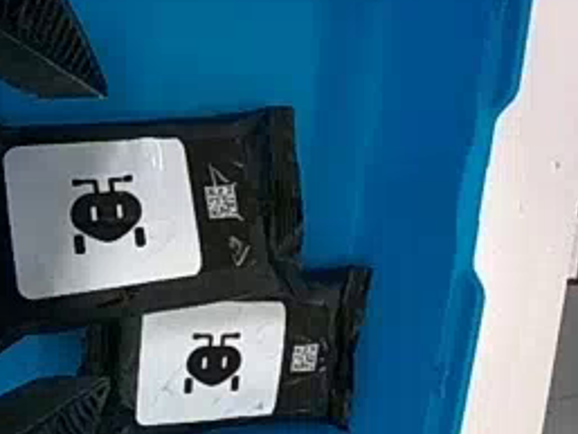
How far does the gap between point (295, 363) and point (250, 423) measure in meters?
0.04

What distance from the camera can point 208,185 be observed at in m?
0.21

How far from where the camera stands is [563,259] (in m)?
0.36

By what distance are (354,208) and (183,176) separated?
0.11 metres

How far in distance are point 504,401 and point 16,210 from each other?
1.120ft

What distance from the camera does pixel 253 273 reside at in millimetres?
217

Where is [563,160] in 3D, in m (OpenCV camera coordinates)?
(0.196, -0.040, 0.350)

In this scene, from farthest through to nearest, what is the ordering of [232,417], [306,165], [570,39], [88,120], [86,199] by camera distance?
[570,39]
[306,165]
[232,417]
[88,120]
[86,199]

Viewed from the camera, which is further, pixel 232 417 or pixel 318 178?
pixel 318 178

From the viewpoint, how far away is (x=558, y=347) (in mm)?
1597

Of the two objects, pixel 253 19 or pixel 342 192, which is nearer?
pixel 253 19

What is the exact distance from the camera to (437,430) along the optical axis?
0.755 feet

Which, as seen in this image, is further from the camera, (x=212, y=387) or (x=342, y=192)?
(x=342, y=192)

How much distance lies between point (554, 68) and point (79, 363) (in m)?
0.34

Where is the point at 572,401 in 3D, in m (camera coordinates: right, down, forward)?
(0.981, 0.640, 1.665)

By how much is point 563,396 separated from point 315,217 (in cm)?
176.6

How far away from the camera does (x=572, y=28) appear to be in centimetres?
33.7

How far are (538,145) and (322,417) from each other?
0.23 m

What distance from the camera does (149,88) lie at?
0.22m

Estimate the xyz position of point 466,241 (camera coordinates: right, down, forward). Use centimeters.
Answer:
(8.2, 1.2, 22.7)

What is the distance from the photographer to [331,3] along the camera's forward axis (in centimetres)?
25.1

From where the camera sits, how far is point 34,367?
21.1 centimetres

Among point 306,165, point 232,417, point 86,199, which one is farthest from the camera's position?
point 306,165
